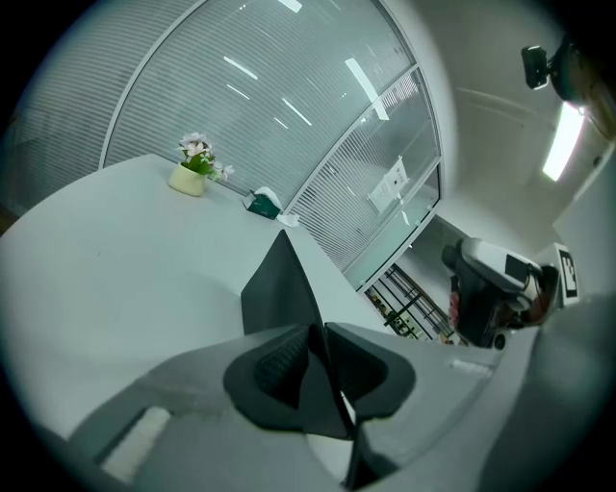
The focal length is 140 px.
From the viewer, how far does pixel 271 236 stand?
52.7 cm

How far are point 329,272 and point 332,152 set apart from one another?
677mm

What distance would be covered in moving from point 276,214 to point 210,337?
1.965ft

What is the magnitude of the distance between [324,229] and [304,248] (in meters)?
0.505

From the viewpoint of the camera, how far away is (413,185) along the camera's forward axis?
1235 millimetres

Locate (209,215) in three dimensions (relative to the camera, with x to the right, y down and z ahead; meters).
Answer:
(-0.289, -0.099, 0.365)

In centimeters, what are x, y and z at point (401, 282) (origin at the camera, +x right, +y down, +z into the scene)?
(155.5, 56.3, 218.8)

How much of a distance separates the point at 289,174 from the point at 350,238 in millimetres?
822

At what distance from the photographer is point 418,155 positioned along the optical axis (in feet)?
3.287

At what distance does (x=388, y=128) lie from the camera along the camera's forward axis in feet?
2.475

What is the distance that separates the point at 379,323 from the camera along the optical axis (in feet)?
1.660

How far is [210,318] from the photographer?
17.2cm

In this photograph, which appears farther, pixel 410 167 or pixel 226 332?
pixel 410 167

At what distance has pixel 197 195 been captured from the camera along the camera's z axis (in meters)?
0.389

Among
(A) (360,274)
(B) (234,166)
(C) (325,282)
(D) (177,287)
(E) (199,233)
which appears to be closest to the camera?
(D) (177,287)

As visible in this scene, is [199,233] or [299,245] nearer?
[199,233]

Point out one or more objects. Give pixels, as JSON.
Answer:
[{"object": "cover", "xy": [277, 288]}]

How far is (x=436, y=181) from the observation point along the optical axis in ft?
4.581
